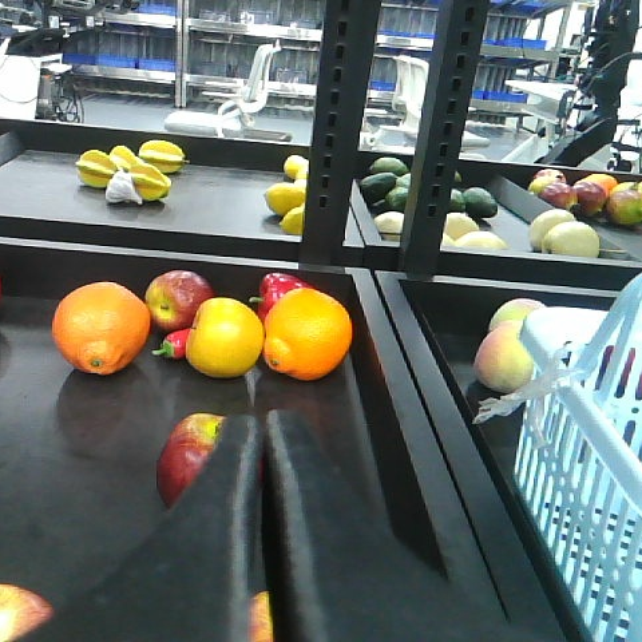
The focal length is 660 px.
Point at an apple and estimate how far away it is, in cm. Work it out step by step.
Position in the image: (190, 454)
Edges: (160, 494), (208, 414)
Apparent size = sqrt((208 - 160)^2 + (494 - 414)^2) = 93 px
Real size: about 6.4 cm
Distance from the camera = focal length * real size / apparent size = 660 * 6.4 / 93 = 45.4 cm
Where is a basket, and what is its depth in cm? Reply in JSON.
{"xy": [619, 440], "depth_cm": 36.4}
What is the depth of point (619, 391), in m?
0.555
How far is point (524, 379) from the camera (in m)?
0.675
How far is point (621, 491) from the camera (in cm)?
37.6
